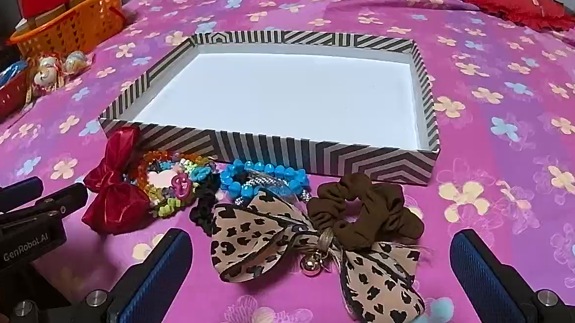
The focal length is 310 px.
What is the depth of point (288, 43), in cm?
41.5
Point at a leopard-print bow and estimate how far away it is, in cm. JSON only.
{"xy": [251, 237], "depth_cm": 17.7}
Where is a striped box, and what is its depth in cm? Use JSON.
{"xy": [326, 159], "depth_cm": 23.7}
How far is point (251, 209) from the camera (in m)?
0.182
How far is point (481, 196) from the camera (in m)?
0.228
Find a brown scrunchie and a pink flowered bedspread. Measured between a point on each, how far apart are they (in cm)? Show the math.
Brown scrunchie: at (384, 219), depth ≈ 17.1 cm
Pink flowered bedspread: at (555, 163), depth ≈ 25.1 cm
Difference across the image ≈ 21.4 cm
Depth difference = 25.1 - 17.1 = 8.0 cm
Straight-line distance = √(difference across the image² + depth difference²) = √(21.4² + 8.0²) = 22.8 cm
